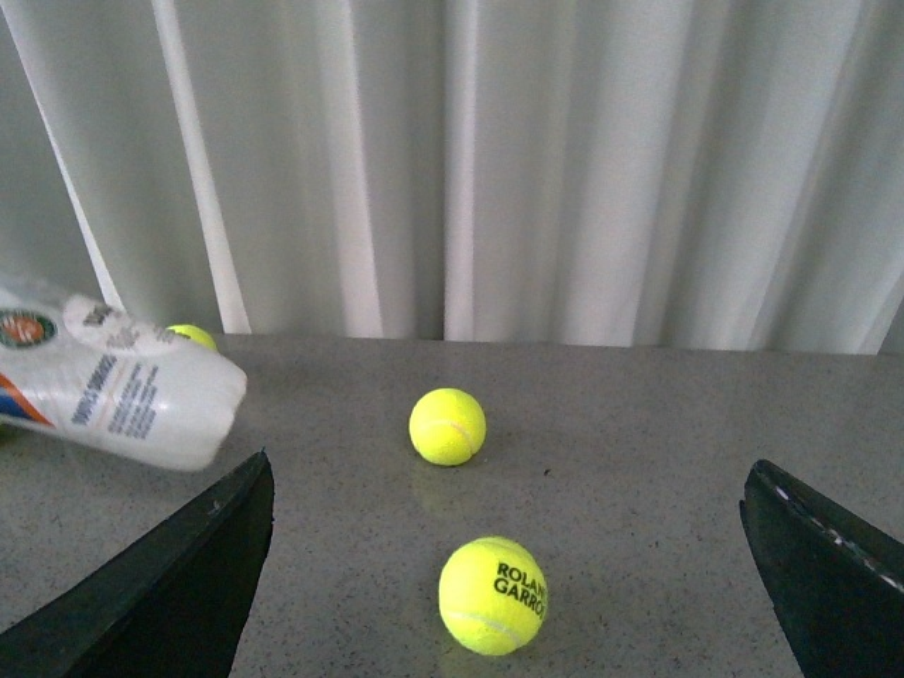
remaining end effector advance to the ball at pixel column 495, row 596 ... 13.1 centimetres.
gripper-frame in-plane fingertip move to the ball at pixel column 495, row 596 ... Right 1.6 centimetres, down 21.7 centimetres.
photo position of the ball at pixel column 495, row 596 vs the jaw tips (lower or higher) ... Lower.
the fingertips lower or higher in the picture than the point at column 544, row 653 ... Higher.
